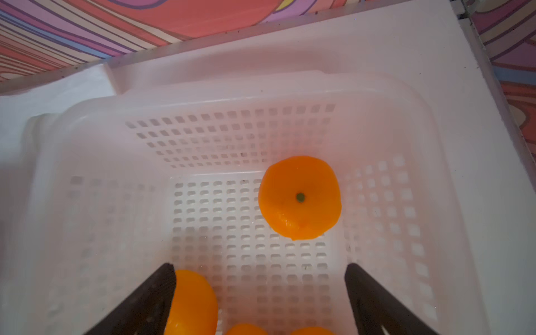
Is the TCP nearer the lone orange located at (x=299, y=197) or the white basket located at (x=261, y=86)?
the lone orange
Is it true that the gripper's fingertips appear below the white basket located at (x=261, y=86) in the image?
yes
